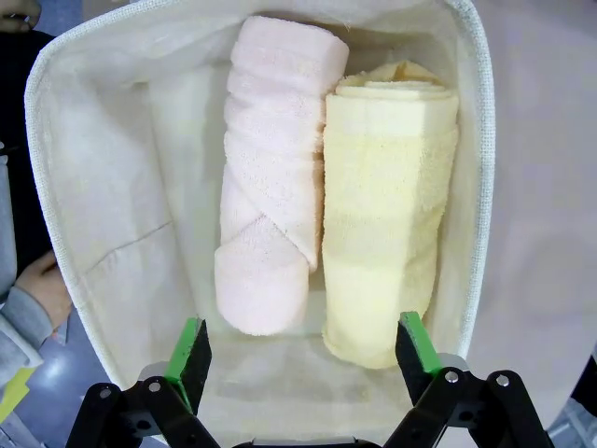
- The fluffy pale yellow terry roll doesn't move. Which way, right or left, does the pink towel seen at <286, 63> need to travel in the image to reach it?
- Right
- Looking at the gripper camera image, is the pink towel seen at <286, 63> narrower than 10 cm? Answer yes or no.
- Yes
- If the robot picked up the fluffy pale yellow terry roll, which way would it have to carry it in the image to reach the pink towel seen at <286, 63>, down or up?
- Up
